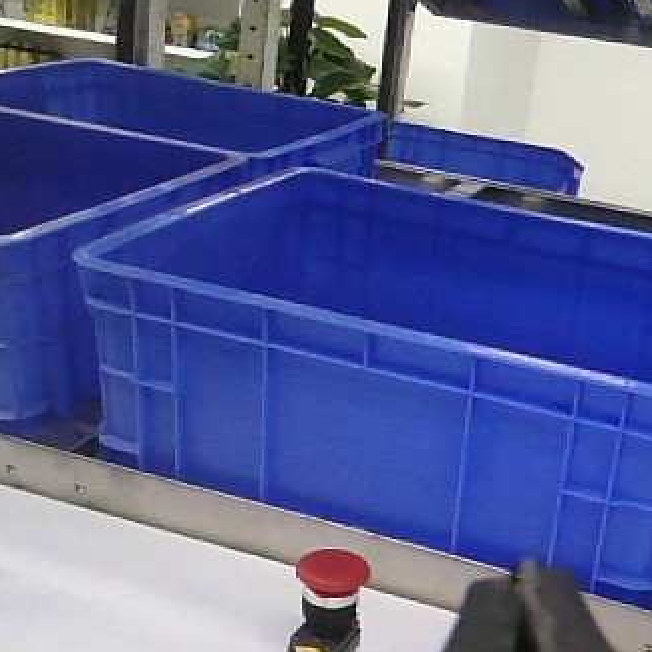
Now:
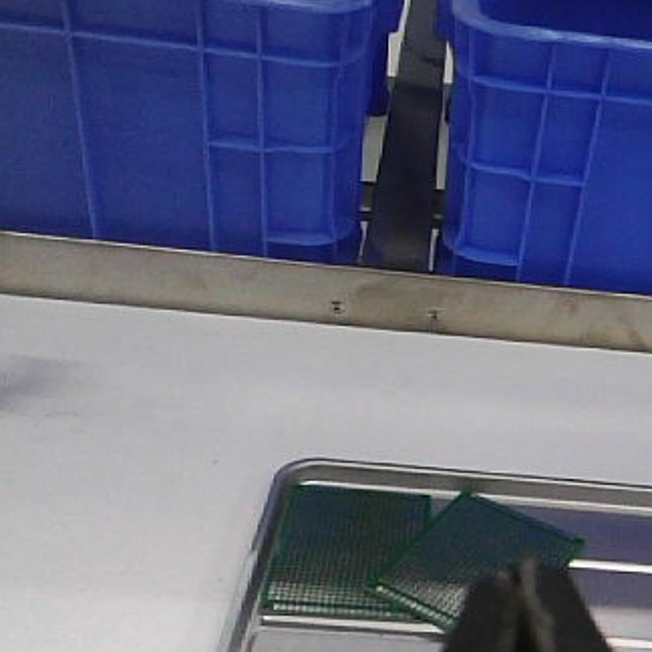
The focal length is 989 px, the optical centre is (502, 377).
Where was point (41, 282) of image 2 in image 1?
[399, 582]
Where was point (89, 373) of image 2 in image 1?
out of view
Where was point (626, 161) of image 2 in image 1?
out of view
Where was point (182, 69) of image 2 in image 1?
[553, 430]
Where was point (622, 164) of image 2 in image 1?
out of view
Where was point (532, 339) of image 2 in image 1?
out of view
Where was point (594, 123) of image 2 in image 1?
out of view
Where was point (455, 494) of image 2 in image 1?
out of view
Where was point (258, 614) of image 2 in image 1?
out of view
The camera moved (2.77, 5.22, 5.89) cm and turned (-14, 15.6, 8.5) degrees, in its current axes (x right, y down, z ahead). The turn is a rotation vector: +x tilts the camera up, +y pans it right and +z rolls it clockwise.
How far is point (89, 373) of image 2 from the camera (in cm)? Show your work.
Match in image 1: out of view, so can't triangulate
Depth ≈ 49.6 cm
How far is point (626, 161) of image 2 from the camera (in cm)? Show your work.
Match in image 1: out of view, so can't triangulate
Depth ≈ 53.5 cm
